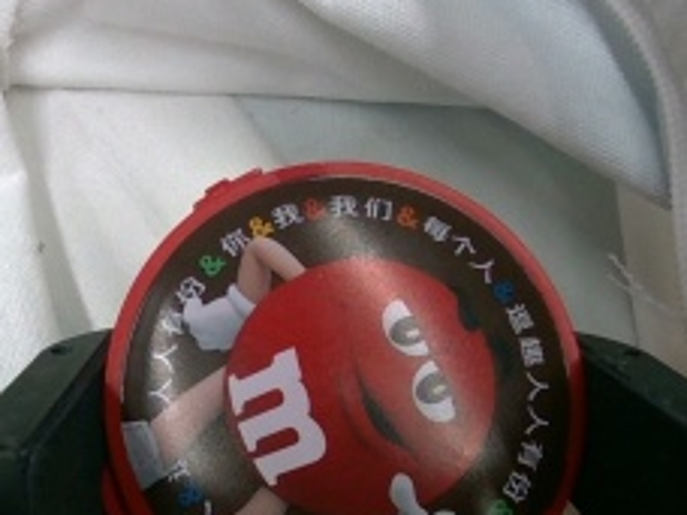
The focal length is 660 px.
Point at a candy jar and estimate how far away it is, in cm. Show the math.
Pixel: (341, 402)
Opposite edges: (109, 403), (583, 403)
Size in pixels = 583 - 109 = 474 px
True size ≈ 5.5 cm
Distance = focal length · true size / size in pixels = 660 · 5.5 / 474 = 7.7 cm
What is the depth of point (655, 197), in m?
0.11
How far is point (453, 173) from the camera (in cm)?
16.9
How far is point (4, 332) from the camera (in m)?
0.14
